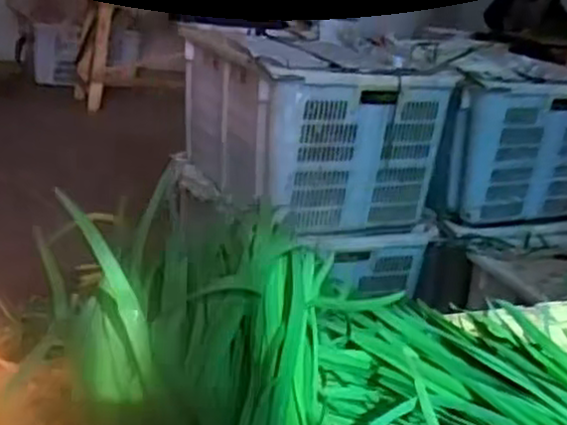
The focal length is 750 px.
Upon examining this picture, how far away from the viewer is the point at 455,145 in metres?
1.797

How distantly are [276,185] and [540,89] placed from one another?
25.80 inches

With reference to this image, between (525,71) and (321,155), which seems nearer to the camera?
(321,155)

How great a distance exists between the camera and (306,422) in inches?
12.48

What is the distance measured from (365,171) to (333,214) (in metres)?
0.118

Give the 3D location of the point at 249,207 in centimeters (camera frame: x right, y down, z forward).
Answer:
(-7.4, -1.2, 163.4)

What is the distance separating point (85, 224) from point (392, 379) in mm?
339

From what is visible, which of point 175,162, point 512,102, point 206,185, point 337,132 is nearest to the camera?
point 337,132

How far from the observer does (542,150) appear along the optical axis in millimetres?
1791

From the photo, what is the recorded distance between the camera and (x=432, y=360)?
58.8cm

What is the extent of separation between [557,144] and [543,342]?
4.461 feet

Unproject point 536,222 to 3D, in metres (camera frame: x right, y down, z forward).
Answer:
(0.651, 0.027, 1.896)

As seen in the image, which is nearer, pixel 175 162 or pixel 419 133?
pixel 419 133

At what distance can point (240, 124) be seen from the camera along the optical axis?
1659 mm

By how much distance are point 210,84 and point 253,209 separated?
364mm

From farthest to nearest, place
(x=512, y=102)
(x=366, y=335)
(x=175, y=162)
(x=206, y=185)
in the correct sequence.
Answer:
(x=175, y=162)
(x=206, y=185)
(x=512, y=102)
(x=366, y=335)

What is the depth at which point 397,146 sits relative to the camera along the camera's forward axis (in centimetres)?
161.3

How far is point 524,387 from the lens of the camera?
1.754ft

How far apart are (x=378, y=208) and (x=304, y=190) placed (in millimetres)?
222

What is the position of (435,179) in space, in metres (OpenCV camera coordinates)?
(0.380, -0.083, 1.857)

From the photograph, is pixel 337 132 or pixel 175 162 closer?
pixel 337 132

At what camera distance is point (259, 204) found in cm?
155.4

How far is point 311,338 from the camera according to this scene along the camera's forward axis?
353 millimetres
